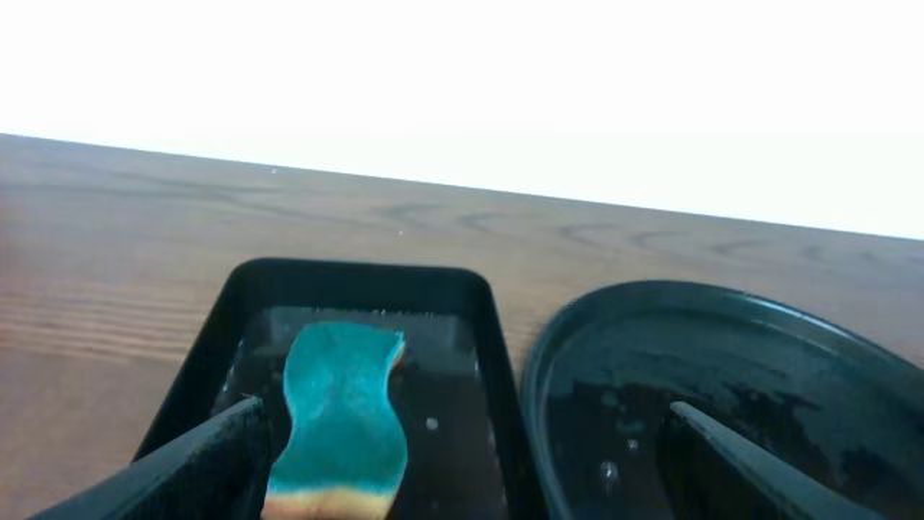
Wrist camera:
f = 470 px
(1) Need to know: does aligning with the rectangular tray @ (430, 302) require a leftward move of the jaws?
Solution: Yes
(2) What distance along the pointing axis separates the jaws from the rectangular tray? No need to be exact.
Solution: 10 in
